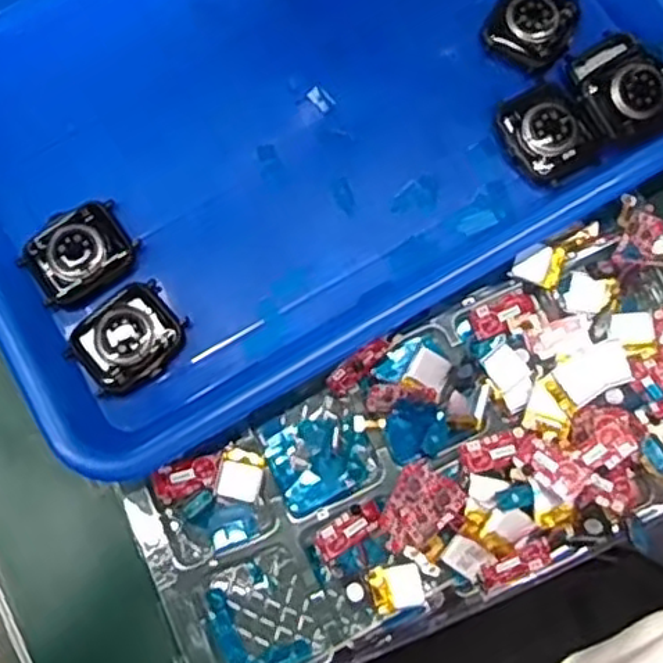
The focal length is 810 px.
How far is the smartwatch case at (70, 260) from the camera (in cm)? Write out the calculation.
Endpoints: (18, 265), (114, 203)
Real span ~ 4.9 cm
Apparent span = sqrt((114 - 18)**2 + (265 - 203)**2) = 114 px
Depth = focal length * real span / apparent span = 810 * 4.9 / 114 = 34.8 cm
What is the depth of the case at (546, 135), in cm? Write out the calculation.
Endpoints: (523, 92), (568, 176)
Real span ~ 4.2 cm
Apparent span = sqrt((568 - 523)**2 + (176 - 92)**2) = 95 px
Depth = focal length * real span / apparent span = 810 * 4.2 / 95 = 35.8 cm
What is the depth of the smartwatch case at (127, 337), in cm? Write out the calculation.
Endpoints: (67, 357), (156, 283)
Real span ~ 4.8 cm
Apparent span = sqrt((156 - 67)**2 + (357 - 283)**2) = 116 px
Depth = focal length * real span / apparent span = 810 * 4.8 / 116 = 33.5 cm
